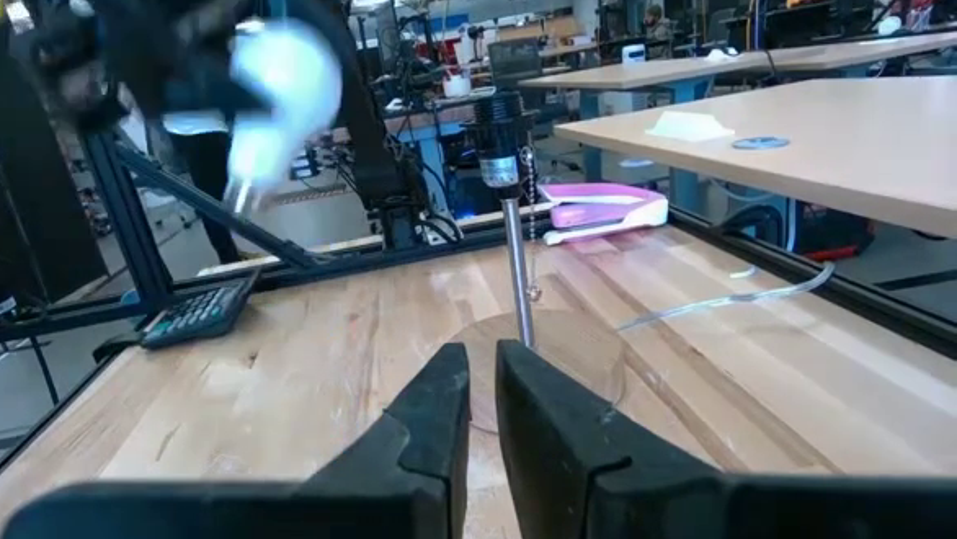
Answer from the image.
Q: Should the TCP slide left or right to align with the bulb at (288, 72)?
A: Left.
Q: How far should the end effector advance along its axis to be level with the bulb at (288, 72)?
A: 6.7 in.
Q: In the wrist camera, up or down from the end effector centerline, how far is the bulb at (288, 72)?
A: Up by 2.2 in.
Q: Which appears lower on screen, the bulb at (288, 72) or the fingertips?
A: The fingertips.
